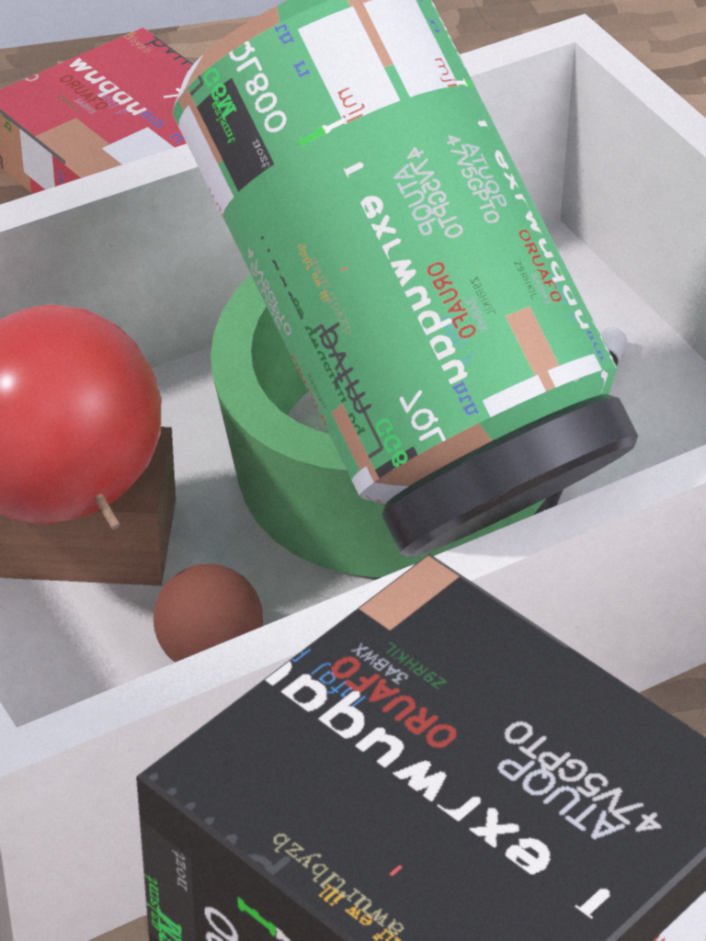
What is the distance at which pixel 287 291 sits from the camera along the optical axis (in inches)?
25.33

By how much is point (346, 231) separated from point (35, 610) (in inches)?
6.46

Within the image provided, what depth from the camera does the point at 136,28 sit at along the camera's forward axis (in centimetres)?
121.6

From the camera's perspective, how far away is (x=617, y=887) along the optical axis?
15.07 inches

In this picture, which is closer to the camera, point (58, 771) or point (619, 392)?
point (58, 771)

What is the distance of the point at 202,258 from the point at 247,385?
7.7cm

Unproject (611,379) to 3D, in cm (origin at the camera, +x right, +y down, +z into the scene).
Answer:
(6.7, -2.3, 65.1)

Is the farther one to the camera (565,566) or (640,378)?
(640,378)

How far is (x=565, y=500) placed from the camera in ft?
2.49

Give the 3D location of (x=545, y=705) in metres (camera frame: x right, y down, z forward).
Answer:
(0.031, 0.038, 0.409)

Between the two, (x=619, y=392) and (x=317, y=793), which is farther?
(x=619, y=392)

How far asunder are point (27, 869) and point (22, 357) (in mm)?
139

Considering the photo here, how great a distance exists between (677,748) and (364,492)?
254 millimetres

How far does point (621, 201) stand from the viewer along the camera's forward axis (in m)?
0.82

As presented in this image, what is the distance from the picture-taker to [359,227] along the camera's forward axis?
628mm

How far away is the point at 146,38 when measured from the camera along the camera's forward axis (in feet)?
2.94

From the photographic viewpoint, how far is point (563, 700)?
1.346 feet
